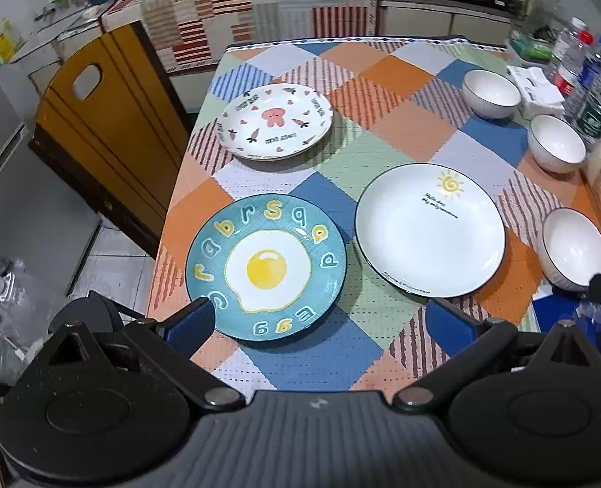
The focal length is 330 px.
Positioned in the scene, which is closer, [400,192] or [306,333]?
[306,333]

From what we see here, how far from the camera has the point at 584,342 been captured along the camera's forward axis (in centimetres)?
6.7

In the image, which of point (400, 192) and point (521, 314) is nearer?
point (521, 314)

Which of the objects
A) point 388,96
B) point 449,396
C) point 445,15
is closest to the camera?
point 449,396

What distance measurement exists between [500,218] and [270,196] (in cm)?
31.5

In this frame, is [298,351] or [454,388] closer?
[454,388]

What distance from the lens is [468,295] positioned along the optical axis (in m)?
0.372

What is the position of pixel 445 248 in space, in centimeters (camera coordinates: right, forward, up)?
(18.9, 40.5, -0.8)

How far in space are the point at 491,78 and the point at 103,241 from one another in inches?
64.02

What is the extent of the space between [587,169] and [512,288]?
29.8cm

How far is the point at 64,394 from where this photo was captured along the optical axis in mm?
53

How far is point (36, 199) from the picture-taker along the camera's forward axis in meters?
1.036

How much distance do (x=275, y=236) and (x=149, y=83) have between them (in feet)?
1.768

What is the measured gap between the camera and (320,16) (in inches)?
48.34

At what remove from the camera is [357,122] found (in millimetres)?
543

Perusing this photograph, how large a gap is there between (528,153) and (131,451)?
25.33 inches

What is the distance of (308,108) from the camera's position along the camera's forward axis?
0.554 m

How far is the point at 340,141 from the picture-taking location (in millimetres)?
524

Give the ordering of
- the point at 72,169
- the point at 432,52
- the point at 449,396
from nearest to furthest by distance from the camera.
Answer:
the point at 449,396, the point at 72,169, the point at 432,52

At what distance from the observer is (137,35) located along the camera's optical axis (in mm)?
580

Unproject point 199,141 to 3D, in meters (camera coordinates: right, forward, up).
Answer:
(-0.184, 0.559, 0.182)

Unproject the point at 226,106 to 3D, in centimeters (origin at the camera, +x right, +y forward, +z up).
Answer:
(-13.5, 54.7, 24.4)

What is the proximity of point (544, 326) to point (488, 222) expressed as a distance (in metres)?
0.164
